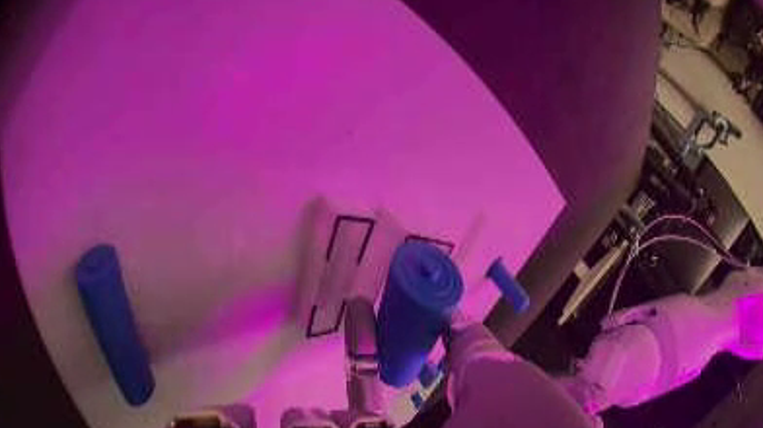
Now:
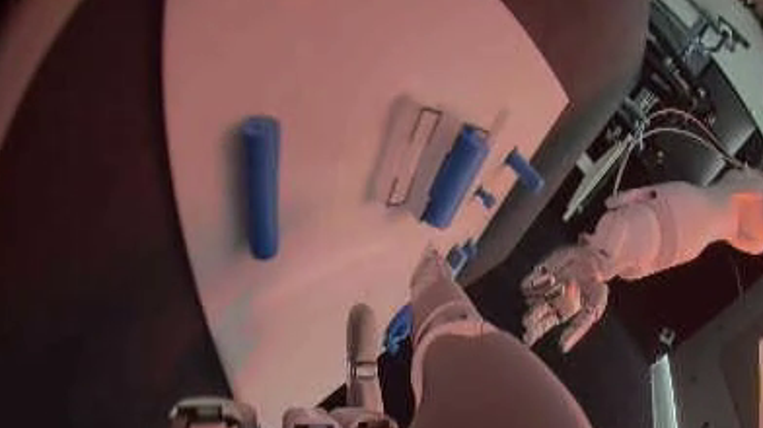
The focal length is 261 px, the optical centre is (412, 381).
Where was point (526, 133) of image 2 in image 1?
[513, 241]
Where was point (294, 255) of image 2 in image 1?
[196, 384]
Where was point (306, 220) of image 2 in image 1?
[202, 350]
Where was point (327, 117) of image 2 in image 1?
[204, 232]
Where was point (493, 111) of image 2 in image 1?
[467, 217]
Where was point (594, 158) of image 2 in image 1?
[590, 265]
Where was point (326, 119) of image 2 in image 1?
[202, 235]
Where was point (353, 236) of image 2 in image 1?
[275, 363]
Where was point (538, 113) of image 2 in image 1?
[526, 220]
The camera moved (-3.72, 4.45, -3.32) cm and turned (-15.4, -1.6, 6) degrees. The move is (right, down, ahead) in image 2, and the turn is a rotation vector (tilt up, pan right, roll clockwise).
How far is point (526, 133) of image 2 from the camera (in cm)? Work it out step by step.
Match in image 1: (513, 241)
Lens distortion: too large to triangulate
Depth ≈ 22.4 cm
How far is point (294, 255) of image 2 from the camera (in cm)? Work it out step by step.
Match in image 1: (196, 384)
Lens distortion: too large to triangulate
Depth ≈ 14.0 cm
